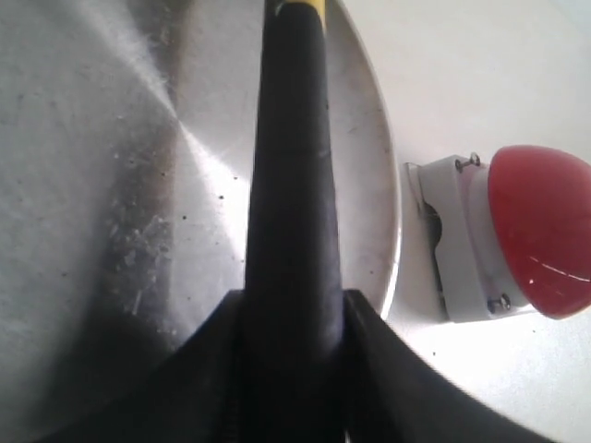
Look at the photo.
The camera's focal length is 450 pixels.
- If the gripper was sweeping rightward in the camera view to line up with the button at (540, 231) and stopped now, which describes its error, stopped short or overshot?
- stopped short
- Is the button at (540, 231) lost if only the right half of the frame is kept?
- no
